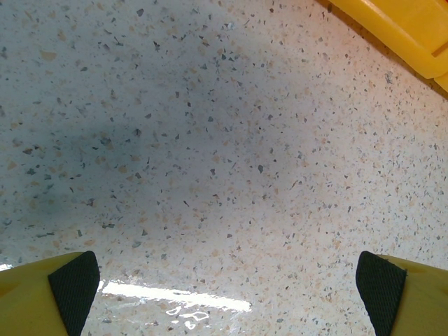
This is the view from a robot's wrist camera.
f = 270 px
i need the depth for the yellow bin seen at 399,24
Roughly is fine.
Answer:
137 millimetres
If I wanted my jaws lined up with the yellow bin seen at 399,24, how far would I slide sideways? Roughly is fine.
Answer:
Right 86 millimetres
What up/down adjustment of the end effector, in its own frame, centers it on the yellow bin seen at 399,24? Roughly is fine.
Answer:
Up 75 millimetres
